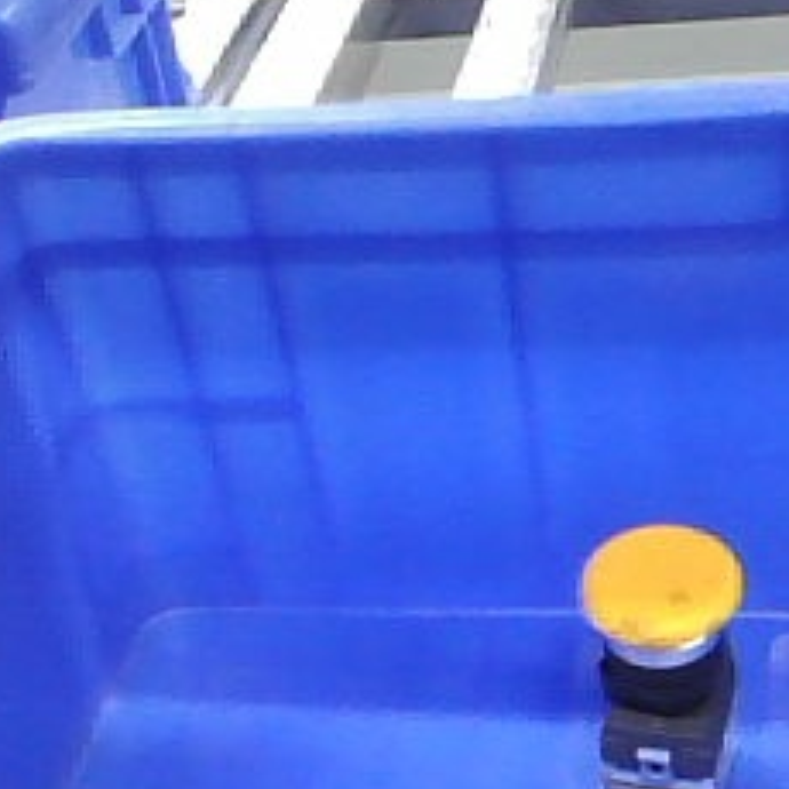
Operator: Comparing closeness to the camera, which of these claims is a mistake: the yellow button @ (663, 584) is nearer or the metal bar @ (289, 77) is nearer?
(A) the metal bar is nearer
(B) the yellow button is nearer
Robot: (A)
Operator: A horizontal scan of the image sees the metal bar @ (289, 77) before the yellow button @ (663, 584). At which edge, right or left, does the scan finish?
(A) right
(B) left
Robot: (A)
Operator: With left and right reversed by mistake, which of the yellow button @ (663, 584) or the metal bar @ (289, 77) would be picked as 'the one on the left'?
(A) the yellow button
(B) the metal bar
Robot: (A)
